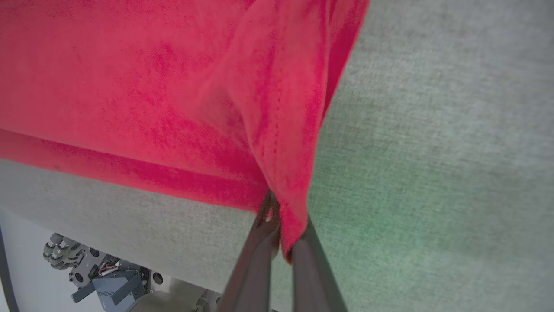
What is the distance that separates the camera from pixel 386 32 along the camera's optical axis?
0.264ft

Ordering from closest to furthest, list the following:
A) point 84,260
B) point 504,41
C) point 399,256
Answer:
point 504,41, point 399,256, point 84,260

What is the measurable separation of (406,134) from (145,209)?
152 millimetres

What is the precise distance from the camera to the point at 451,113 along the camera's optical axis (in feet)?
0.270

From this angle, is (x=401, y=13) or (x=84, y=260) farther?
(x=84, y=260)

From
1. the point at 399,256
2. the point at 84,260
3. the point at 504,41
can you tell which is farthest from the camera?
the point at 84,260

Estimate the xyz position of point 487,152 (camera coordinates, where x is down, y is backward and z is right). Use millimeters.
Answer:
(-2, -83, 84)

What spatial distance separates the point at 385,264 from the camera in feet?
0.345

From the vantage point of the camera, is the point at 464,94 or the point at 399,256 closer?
the point at 464,94

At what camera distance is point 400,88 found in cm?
8.4

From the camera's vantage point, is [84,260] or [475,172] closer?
[475,172]

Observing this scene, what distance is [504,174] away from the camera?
0.083 m

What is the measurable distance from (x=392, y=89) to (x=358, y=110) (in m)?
0.015

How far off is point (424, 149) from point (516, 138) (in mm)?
34

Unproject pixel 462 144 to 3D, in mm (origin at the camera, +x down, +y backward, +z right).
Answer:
(-5, -84, 74)

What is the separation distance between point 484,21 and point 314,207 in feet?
0.323

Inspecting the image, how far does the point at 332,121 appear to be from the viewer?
0.306 feet

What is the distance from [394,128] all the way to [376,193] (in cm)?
3.0

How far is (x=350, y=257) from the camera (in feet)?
0.355

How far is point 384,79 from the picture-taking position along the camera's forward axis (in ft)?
0.277

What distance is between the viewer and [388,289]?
109 millimetres

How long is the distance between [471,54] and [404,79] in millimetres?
24

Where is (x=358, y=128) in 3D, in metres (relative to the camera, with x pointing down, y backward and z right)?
(-0.012, -0.091, 0.035)
